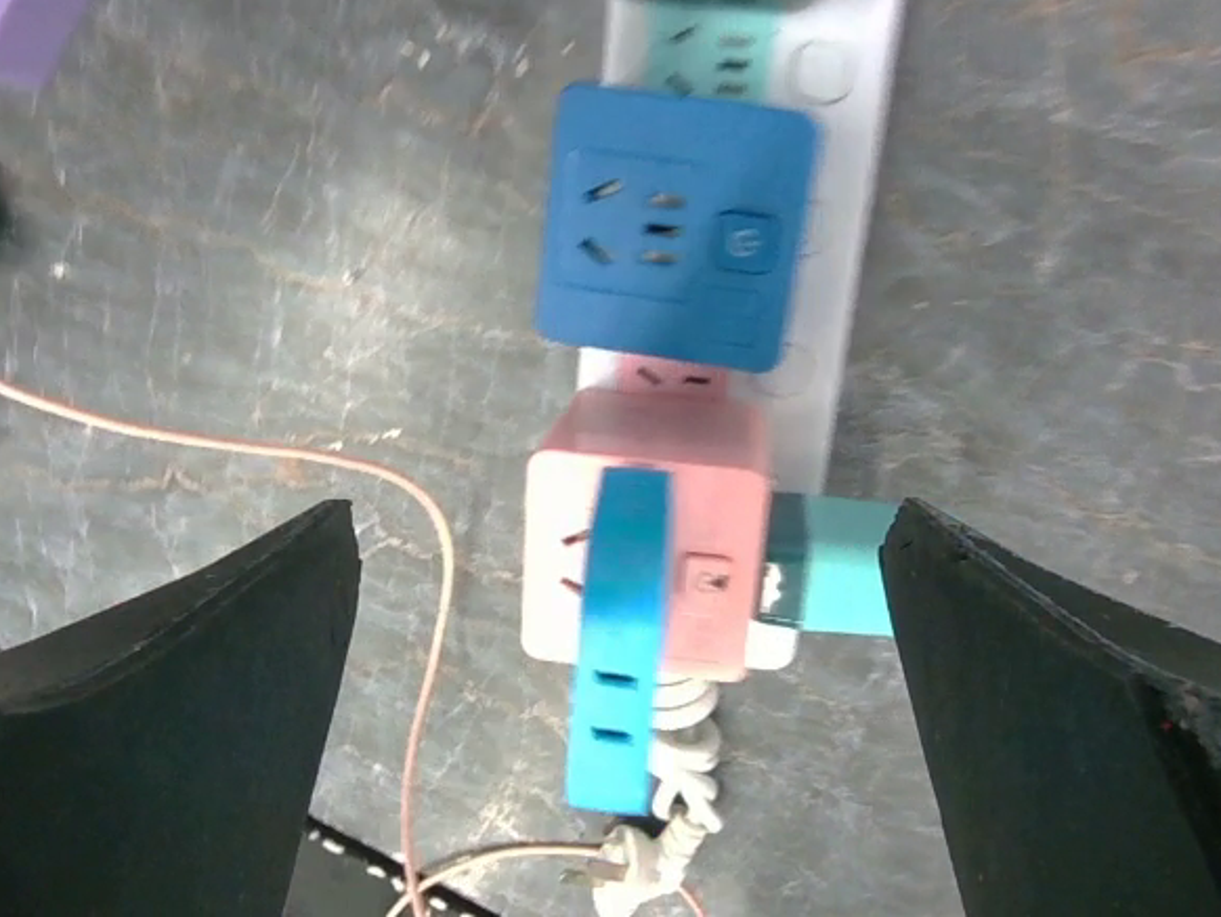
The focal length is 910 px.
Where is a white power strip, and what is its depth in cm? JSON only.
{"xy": [833, 221], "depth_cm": 25.9}
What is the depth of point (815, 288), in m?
0.268
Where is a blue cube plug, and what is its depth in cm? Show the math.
Pixel: (670, 225)
Opposite edges: (546, 208), (802, 245)
Apparent span = sqrt((802 - 546)^2 + (245 - 208)^2) = 259 px
Real span ≈ 5.8 cm
Distance from the camera = focal length * real span / apparent span = 910 * 5.8 / 259 = 20.4 cm
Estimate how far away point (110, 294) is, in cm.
31.7
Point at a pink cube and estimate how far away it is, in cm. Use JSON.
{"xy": [712, 519], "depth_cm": 22.3}
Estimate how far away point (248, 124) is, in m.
0.296
